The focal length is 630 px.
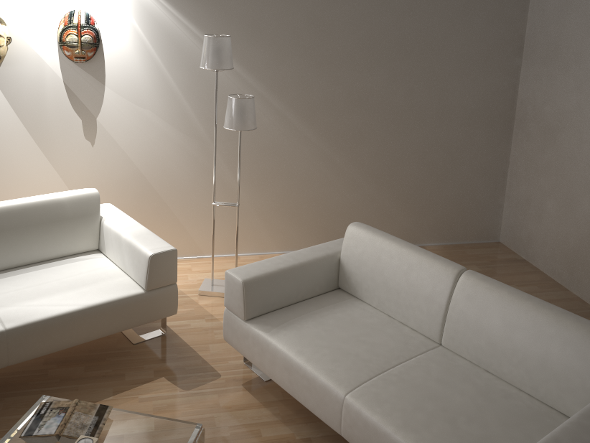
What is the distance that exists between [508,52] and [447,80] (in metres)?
0.54

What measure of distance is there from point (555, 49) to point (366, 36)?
1355 mm

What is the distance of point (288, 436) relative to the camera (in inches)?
117

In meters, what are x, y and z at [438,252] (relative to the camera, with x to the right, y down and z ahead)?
(1.12, 0.23, 5.03)

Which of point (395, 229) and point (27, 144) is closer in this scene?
point (27, 144)

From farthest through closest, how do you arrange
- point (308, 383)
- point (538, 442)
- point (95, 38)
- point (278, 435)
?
point (95, 38) → point (278, 435) → point (308, 383) → point (538, 442)

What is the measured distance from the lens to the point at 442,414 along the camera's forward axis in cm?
252

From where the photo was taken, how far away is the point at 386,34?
4.45 metres

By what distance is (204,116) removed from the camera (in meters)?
4.34

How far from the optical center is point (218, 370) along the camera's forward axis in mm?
3413

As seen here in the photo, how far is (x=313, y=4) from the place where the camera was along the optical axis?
424 centimetres

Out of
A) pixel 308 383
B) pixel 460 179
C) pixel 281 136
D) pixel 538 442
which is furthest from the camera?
pixel 460 179

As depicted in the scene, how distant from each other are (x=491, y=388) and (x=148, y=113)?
2.76 metres

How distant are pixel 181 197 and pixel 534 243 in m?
2.67

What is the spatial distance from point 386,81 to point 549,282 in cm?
185

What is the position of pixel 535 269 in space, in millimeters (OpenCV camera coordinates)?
(1798, 350, 4820)

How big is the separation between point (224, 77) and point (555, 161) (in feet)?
8.01

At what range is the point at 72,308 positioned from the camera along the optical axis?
3.15 meters

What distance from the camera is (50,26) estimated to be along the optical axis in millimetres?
3889

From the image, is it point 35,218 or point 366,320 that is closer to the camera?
point 366,320

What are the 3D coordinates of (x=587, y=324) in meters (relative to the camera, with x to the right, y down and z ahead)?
(1.13, 0.39, 2.52)

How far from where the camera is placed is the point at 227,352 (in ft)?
11.7

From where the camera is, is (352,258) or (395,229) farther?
(395,229)
